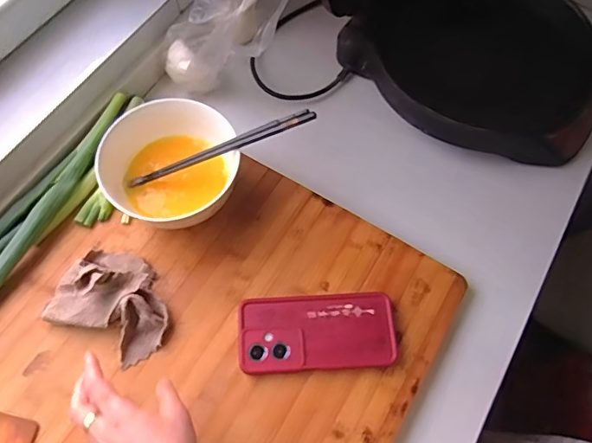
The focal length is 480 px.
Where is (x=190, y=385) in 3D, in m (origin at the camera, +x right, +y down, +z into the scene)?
(-0.107, 0.167, 0.491)

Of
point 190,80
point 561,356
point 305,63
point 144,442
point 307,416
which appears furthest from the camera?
point 561,356

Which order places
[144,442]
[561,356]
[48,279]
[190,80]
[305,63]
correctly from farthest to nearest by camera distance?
[561,356]
[305,63]
[190,80]
[48,279]
[144,442]

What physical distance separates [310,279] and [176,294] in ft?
0.49

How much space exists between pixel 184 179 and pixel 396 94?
285 millimetres

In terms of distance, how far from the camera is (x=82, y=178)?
22.81 inches

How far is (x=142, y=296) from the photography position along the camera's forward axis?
1.667 feet

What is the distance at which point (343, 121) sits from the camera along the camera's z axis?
0.67m

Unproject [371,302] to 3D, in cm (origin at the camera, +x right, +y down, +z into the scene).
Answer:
(8.3, 8.8, 52.7)

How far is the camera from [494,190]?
653 millimetres

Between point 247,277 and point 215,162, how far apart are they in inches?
5.45

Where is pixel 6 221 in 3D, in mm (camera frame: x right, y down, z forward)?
(-328, 0, 547)

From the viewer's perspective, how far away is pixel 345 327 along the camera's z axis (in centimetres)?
51.5

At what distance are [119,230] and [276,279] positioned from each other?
194 millimetres

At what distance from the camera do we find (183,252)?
0.56m

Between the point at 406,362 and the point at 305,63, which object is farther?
the point at 305,63

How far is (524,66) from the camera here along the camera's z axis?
0.64m

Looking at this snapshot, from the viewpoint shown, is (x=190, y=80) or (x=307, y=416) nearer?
(x=307, y=416)

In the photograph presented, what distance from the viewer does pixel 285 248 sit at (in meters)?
0.56

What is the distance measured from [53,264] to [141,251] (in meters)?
0.10

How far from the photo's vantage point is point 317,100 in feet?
2.22

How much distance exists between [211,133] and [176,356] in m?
0.25

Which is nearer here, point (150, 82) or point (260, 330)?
point (260, 330)
